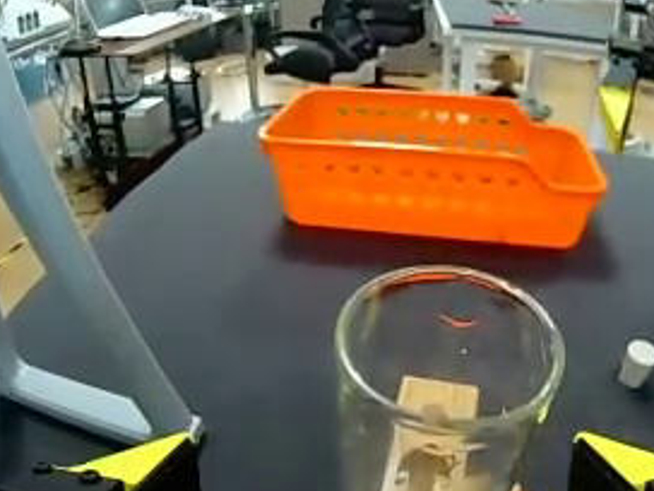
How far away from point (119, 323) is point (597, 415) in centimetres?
27.1

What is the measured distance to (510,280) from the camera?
38.1 centimetres

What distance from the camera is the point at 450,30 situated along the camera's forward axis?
152.4 centimetres

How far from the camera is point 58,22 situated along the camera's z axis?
291.4 centimetres

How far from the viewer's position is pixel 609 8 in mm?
4003

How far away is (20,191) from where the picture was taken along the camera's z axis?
18.1cm

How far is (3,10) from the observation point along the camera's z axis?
7.482 ft

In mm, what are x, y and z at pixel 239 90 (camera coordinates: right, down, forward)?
(-634, -1093, 3466)

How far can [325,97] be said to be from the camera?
52.0 cm

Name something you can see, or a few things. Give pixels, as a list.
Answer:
- upright test tube (441,448)

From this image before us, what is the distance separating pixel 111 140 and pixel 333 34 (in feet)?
3.765

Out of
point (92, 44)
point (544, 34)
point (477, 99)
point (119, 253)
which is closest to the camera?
point (119, 253)

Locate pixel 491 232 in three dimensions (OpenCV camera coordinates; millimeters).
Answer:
(139, -11, 417)

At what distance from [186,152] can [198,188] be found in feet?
0.383

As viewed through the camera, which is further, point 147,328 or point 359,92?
point 359,92

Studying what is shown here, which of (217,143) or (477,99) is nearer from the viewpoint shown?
(477,99)

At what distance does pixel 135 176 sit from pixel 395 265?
215.4cm

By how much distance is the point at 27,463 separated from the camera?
0.830 feet
